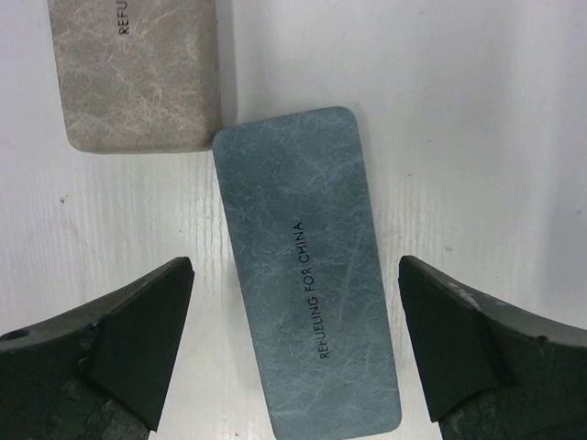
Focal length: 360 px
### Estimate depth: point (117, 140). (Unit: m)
about 0.16 meters

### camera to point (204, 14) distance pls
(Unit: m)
about 0.16 meters

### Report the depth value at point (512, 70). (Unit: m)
about 0.18 meters

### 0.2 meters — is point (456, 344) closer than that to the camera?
yes

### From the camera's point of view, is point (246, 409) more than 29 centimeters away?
no

